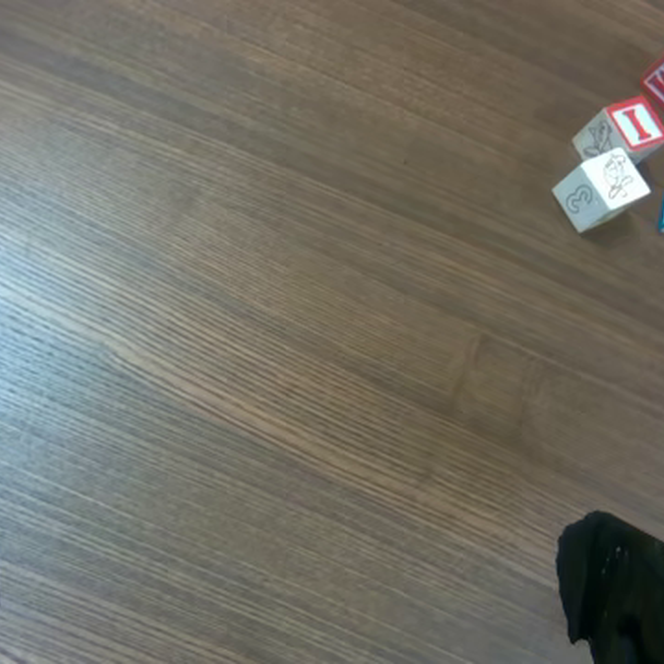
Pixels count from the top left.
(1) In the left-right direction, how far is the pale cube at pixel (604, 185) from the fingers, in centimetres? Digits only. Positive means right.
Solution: +16.7
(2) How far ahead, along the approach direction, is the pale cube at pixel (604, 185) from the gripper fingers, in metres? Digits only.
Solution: 0.245
